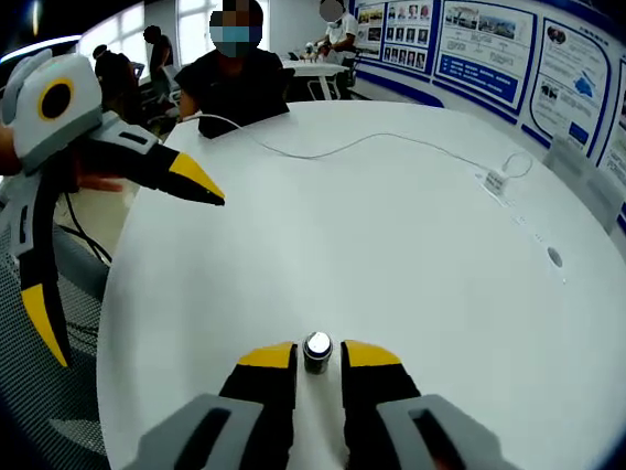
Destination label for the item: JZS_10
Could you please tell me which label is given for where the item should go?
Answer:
The item should go to the place labelled JZS_10.
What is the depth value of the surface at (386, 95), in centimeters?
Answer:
302.0 cm
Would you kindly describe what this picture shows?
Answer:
A gripper with yellow-tipped jaws is positioned around a small cylindrical object on a white table, with another gripper to the left and people and wall posters in the background.
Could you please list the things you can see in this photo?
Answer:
I can see a white table, grippers with yellow tips, a small silver-topped cylindrical object, a white cable, several people and wall posters.
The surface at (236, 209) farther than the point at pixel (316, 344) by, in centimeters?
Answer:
16.1 cm
